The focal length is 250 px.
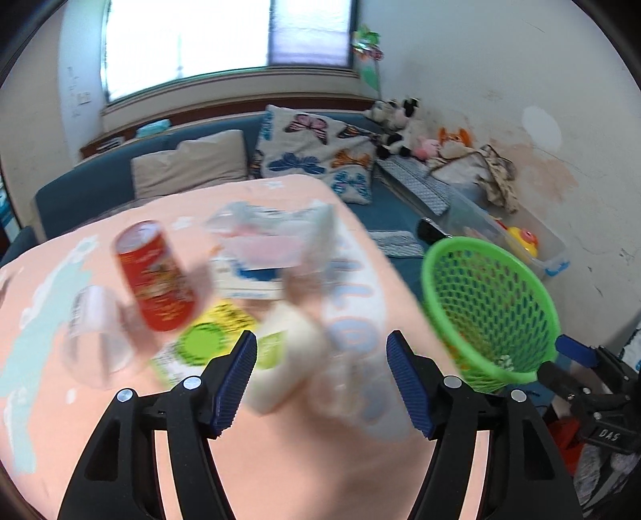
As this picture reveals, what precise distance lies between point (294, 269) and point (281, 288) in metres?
0.032

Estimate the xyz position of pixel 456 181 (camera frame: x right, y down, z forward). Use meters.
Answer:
(0.553, -0.368, 0.843)

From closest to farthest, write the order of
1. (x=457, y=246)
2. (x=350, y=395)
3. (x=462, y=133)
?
(x=350, y=395) < (x=457, y=246) < (x=462, y=133)

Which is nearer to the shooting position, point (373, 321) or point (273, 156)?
point (373, 321)

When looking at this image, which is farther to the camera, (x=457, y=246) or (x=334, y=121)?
(x=334, y=121)

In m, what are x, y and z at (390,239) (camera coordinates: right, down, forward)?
(0.263, -0.123, 0.892)

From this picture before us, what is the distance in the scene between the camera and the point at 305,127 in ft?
3.328

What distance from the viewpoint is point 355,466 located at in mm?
162

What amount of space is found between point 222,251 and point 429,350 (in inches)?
9.50

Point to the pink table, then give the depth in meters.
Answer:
[281,460], 0.164 meters

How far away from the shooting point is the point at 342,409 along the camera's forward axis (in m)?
0.203

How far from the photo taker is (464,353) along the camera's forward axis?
228mm

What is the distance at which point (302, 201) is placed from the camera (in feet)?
1.516

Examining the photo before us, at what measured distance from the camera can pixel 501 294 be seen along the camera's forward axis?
0.389 metres

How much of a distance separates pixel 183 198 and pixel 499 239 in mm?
853

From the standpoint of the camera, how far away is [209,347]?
193 millimetres

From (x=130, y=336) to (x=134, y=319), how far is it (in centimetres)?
2.6

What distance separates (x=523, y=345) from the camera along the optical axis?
31.5cm
